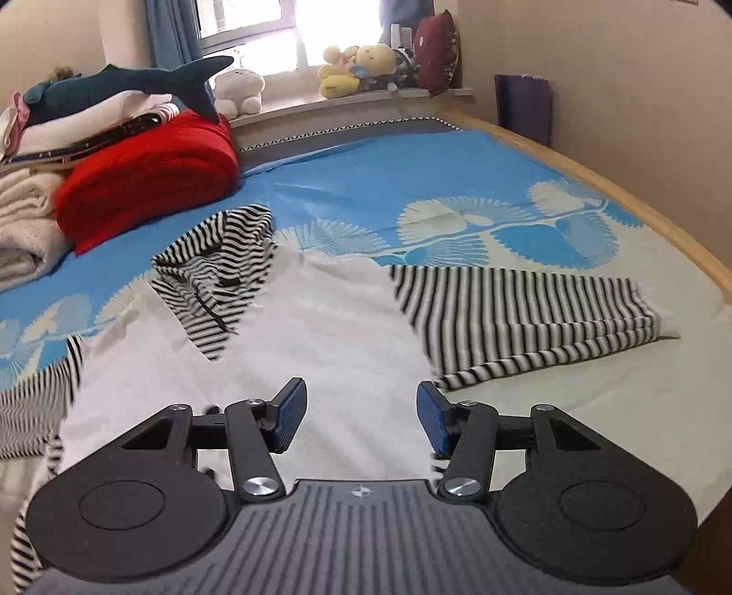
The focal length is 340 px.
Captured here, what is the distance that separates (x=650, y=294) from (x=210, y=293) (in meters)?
0.71

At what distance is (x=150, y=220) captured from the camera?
845 millimetres

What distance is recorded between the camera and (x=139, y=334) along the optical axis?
46.7cm

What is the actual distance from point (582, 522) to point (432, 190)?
78.1 cm

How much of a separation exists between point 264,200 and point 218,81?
81.6cm

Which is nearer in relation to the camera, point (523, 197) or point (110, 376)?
point (110, 376)

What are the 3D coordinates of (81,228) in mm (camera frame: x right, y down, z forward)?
(-858, -241, 745)

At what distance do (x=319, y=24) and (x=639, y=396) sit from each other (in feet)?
8.00

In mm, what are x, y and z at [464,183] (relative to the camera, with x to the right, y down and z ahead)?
(239, -300, 762)

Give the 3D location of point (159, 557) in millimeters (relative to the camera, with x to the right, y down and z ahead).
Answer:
(-31, 37, 34)

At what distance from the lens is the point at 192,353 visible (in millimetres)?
425

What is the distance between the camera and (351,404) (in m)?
0.37

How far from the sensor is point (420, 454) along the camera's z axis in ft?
1.02

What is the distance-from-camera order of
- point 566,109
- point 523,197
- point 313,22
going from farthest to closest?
point 313,22
point 566,109
point 523,197

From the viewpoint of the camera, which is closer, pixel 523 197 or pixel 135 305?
pixel 135 305

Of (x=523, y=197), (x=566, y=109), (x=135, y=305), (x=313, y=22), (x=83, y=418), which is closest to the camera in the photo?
(x=83, y=418)

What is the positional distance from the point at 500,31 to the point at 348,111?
802mm

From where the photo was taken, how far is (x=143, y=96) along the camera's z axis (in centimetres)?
74.9

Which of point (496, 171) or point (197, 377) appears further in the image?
point (496, 171)

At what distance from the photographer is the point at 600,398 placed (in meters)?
0.30

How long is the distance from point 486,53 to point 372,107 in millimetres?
583

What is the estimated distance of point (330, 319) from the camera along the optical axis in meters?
0.45

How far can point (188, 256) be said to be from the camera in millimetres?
614
